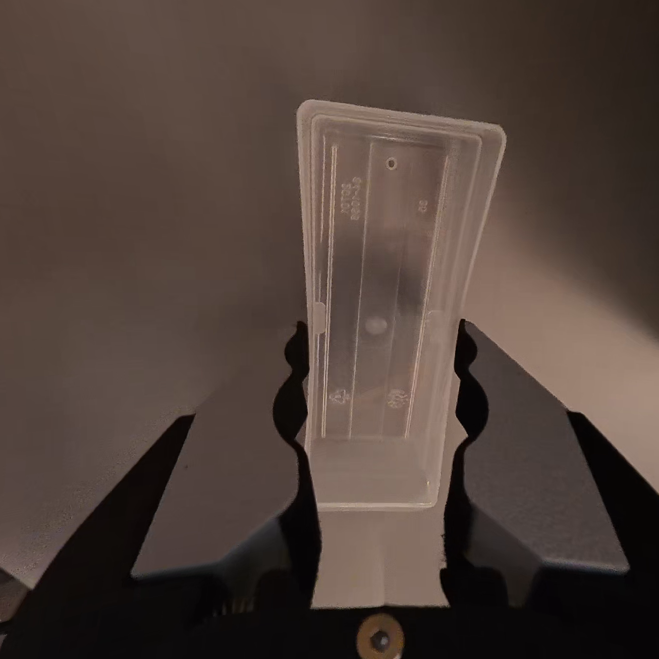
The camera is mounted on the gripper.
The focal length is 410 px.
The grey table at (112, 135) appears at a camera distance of 0.152 m.
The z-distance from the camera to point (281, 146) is 0.152 m.
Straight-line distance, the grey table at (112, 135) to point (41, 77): 0.022 m.
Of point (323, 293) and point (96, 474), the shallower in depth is point (323, 293).
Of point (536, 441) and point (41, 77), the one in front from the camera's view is point (536, 441).
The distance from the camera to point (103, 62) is 0.144 m.
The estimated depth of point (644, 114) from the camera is 0.145 m.
